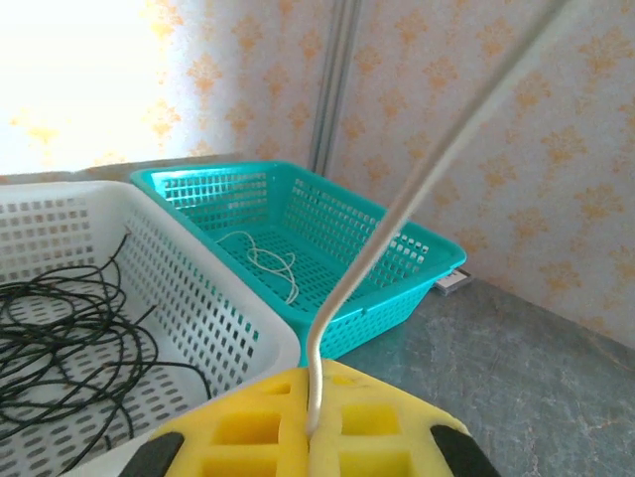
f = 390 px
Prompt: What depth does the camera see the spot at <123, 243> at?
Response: 43.8 centimeters

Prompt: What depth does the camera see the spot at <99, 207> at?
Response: 43.7 centimeters

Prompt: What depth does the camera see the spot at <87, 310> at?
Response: 39.1 centimeters

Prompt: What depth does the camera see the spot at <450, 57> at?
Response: 62.3 centimeters

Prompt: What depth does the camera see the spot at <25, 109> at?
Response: 41.4 centimeters

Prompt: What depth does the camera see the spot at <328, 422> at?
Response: 6.5 centimeters

